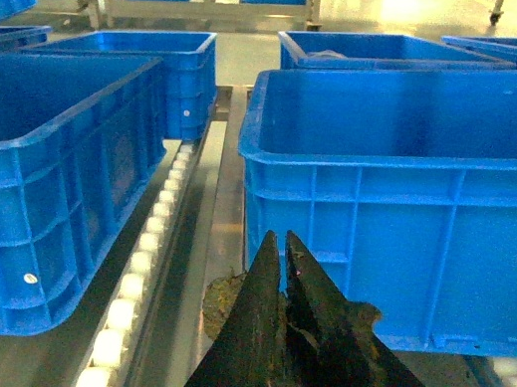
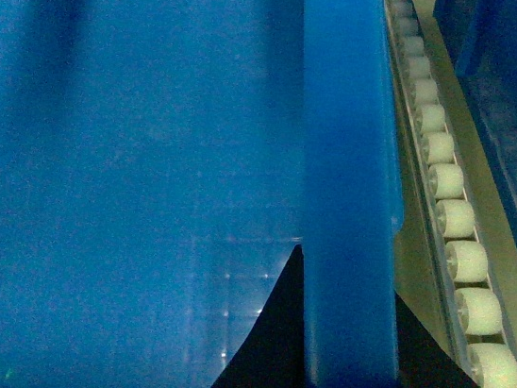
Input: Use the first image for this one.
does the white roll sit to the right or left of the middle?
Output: Left
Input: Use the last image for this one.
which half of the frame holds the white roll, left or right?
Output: Right
